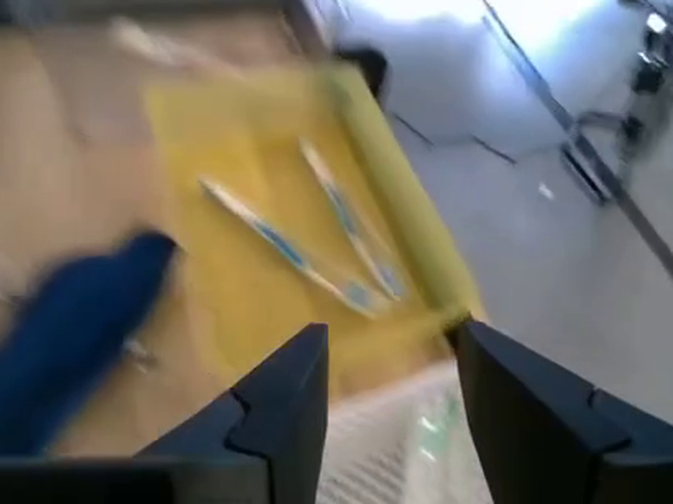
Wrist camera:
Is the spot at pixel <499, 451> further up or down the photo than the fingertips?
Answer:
down
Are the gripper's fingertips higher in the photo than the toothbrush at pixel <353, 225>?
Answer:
no
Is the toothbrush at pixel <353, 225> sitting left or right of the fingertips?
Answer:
left
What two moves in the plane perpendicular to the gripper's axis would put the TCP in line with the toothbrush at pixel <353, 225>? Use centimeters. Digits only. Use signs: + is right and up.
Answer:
(-1.0, -8.7)
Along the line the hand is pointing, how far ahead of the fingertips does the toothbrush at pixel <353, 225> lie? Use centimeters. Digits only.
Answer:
34.1
